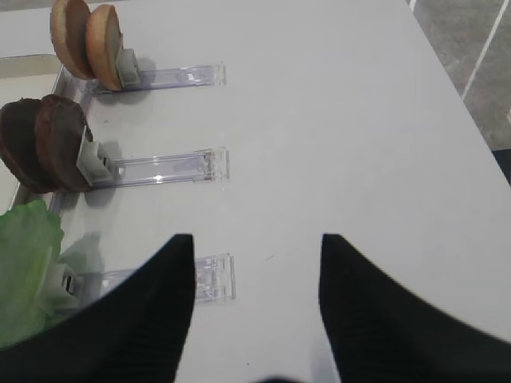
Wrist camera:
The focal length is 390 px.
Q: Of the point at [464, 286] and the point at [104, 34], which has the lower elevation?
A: point at [464, 286]
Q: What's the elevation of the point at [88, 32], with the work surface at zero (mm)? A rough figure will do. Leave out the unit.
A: 86
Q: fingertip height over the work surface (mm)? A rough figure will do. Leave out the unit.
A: 204
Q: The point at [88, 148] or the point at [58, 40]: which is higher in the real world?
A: point at [58, 40]
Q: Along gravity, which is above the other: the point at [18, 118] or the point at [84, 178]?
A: point at [18, 118]
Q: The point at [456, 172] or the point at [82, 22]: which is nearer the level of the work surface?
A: point at [456, 172]
